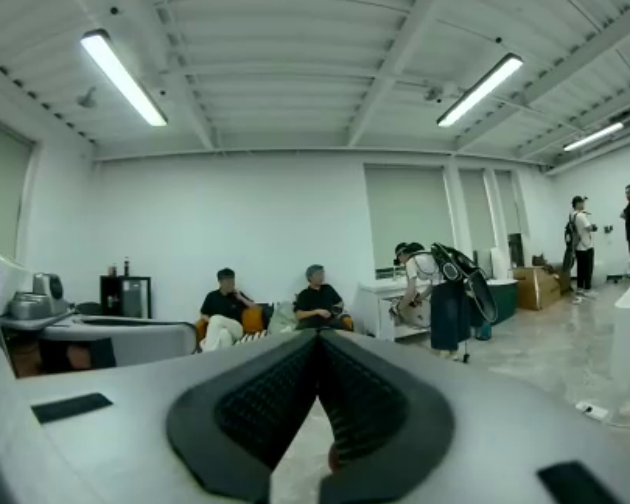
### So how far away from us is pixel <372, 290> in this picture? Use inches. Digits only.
105.8

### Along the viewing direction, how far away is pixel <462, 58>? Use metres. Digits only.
1.492

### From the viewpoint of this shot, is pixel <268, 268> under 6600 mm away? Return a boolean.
True

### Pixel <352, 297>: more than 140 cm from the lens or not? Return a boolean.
True

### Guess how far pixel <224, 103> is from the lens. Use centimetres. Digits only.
210.8

